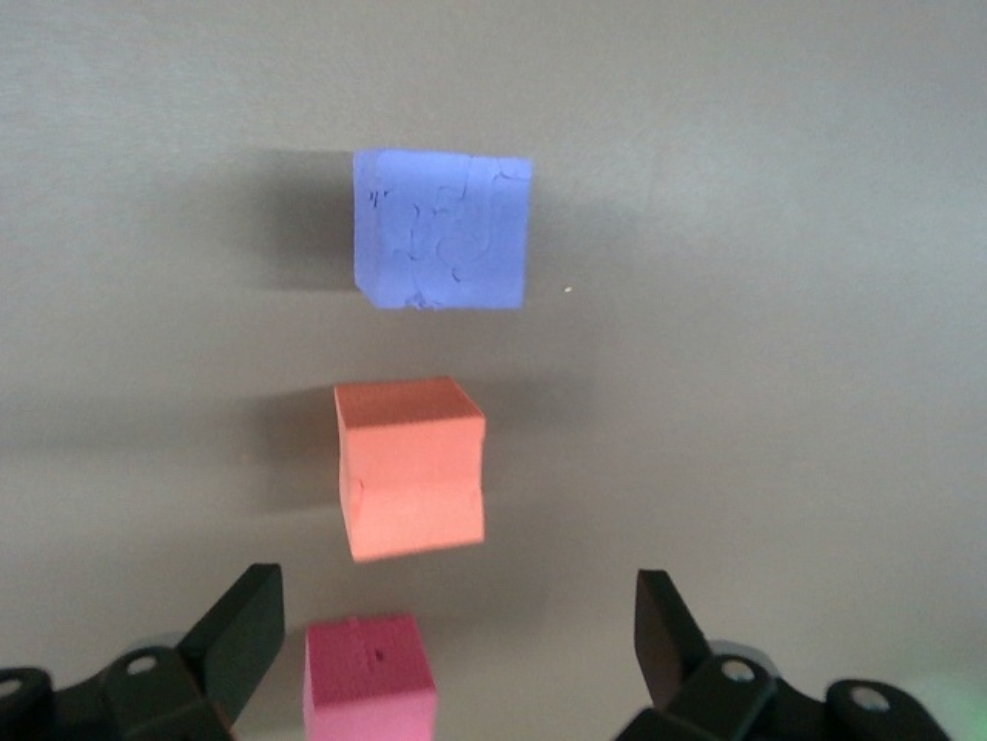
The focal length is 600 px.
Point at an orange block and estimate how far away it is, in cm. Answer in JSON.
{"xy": [407, 490], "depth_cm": 25.9}
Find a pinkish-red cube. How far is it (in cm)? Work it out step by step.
Pixel: (369, 680)
Edges: (304, 677), (432, 677)
Size in the image = 432 - 304 = 128 px
Real size ≈ 6.4 cm
Depth = focal length · real size / size in the image = 600 · 6.4 / 128 = 30.0 cm
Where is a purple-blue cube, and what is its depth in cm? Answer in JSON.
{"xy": [444, 227], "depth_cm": 22.9}
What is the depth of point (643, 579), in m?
0.14
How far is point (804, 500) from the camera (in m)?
0.44
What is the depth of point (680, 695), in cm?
9.9
